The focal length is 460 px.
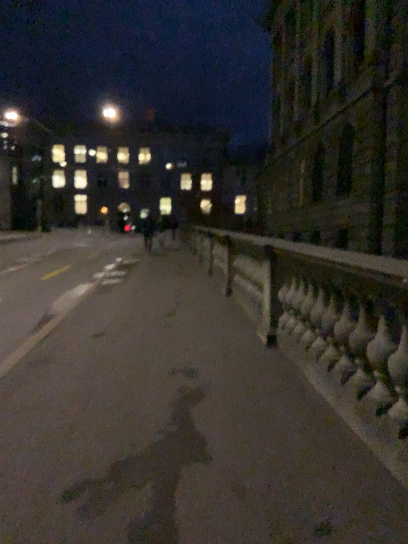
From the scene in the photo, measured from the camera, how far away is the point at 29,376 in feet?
12.9

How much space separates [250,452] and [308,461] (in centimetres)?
32

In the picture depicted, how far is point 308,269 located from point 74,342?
2.61 meters

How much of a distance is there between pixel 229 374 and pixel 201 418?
86 cm

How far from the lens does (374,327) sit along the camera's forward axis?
2.72 m

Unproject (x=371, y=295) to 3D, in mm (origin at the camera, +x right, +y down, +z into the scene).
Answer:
(1027, 179, 2795)

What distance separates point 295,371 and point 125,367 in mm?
1481

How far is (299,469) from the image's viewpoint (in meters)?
2.37

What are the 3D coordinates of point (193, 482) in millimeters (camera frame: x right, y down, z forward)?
(-49, 1077, 2287)

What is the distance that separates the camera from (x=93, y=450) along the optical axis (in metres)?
2.63

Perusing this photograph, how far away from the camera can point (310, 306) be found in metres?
3.90

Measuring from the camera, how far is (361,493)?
2.14 m

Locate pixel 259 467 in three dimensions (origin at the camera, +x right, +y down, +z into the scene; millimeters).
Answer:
(294, 1055, 2406)

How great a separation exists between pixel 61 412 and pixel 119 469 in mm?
928

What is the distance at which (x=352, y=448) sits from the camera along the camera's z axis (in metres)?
2.55

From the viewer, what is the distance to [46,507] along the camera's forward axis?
2.12 metres

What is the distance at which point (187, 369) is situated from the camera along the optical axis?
3975 millimetres
